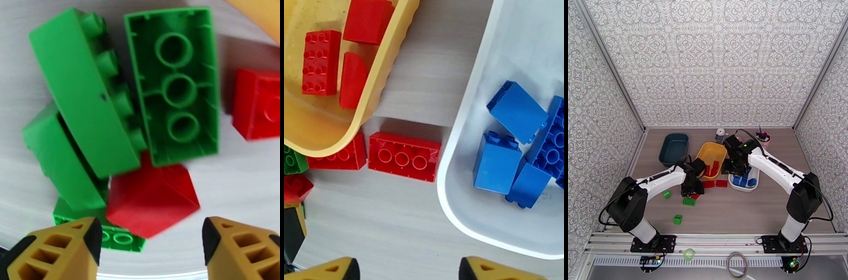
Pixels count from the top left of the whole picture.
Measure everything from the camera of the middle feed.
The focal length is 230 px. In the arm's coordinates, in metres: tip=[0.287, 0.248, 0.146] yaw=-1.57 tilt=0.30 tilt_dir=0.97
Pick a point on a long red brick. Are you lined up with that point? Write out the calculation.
Long red brick: at (403, 157)
Going straight down, the gripper lands at: (441, 197)
Gap right in the picture ≈ -0.041 m
Gap up in the picture ≈ 0.011 m
Picture right, in the arm's axes = (cos(yaw), sin(yaw)) = (cos(-1.57), sin(-1.57)) = (0.001, -1.000)
Picture up, in the arm's axes = (-sin(yaw), cos(yaw)) = (1.000, 0.001)
Move = gap right * picture right + gap up * picture up = -0.041 * (0.001, -1.000) + 0.011 * (1.000, 0.001) = (0.011, 0.041) m
Target = tip + move = (0.287, 0.248) + (0.011, 0.041) = (0.298, 0.289) m
Length of the move = sqrt(0.011^2 + 0.041^2) = 0.042 m
Lined up (within 0.02 m)? 0.042 >= 0.02, so no
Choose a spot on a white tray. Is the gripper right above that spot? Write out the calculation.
White tray: at (533, 32)
Going straight down, the gripper lands at: (441, 197)
Gap right in the picture ≈ 0.073 m
Gap up in the picture ≈ 0.129 m
Picture right, in the arm's axes = (cos(yaw), sin(yaw)) = (cos(-1.57), sin(-1.57)) = (0.001, -1.000)
Picture up, in the arm's axes = (-sin(yaw), cos(yaw)) = (1.000, 0.001)
Move = gap right * picture right + gap up * picture up = 0.073 * (0.001, -1.000) + 0.129 * (1.000, 0.001) = (0.129, -0.073) m
Target = tip + move = (0.287, 0.248) + (0.129, -0.073) = (0.416, 0.175) m
Length of the move = sqrt(0.129^2 + (-0.073)^2) = 0.148 m
Lined up (within 0.02 m)? 0.148 >= 0.02, so no
